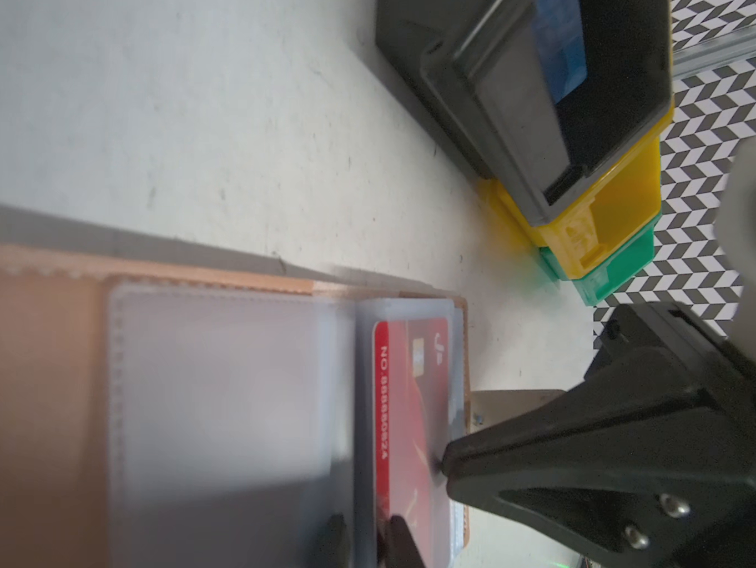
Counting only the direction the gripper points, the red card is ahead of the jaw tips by 4.3cm.
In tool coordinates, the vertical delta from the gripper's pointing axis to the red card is 2.2cm up.
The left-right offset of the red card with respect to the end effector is 2.2cm right.
